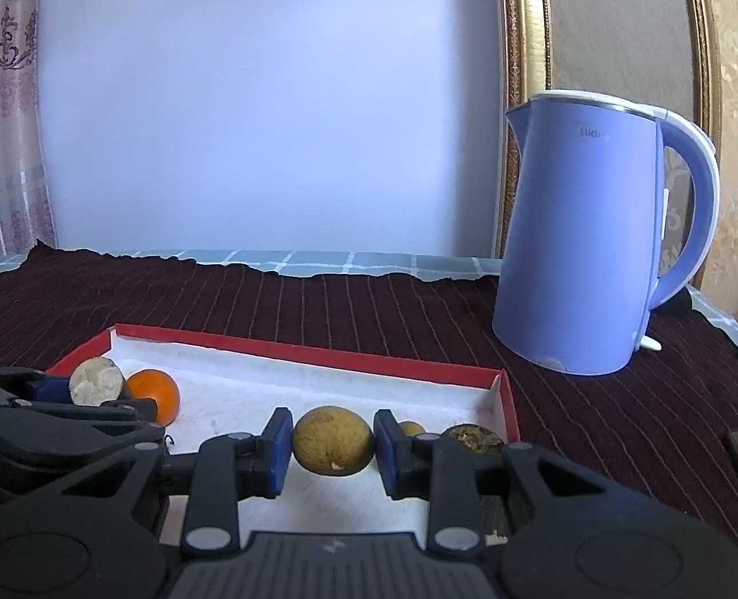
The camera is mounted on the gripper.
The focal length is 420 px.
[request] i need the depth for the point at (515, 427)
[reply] ~225 mm.
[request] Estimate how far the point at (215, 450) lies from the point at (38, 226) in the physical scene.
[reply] ~1355 mm.
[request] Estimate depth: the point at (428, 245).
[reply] ~841 mm.
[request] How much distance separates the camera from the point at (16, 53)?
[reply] ~771 mm.
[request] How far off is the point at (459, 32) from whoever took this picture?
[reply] ~664 mm.
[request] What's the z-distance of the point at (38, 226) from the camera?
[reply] ~992 mm.
